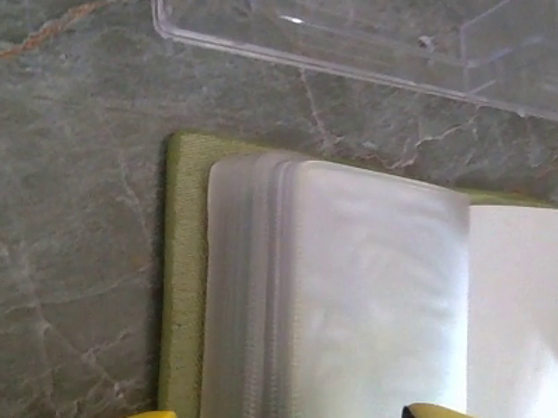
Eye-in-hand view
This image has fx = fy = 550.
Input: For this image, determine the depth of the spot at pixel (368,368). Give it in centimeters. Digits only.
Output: 11.1
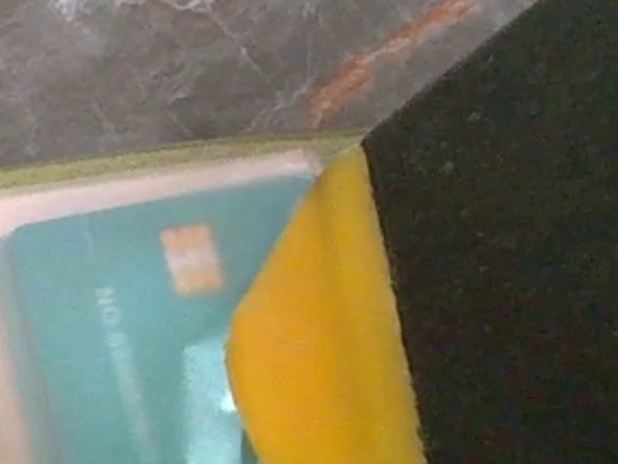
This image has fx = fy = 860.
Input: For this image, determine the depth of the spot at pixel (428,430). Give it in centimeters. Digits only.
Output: 6.8
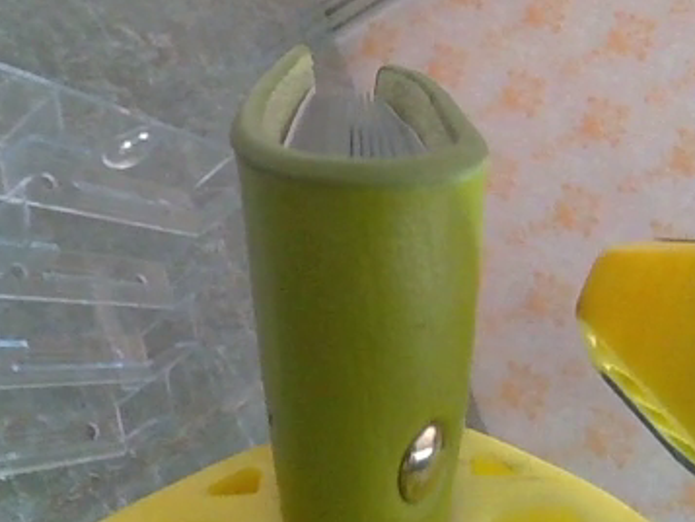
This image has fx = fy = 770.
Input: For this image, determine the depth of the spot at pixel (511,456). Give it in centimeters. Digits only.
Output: 8.5
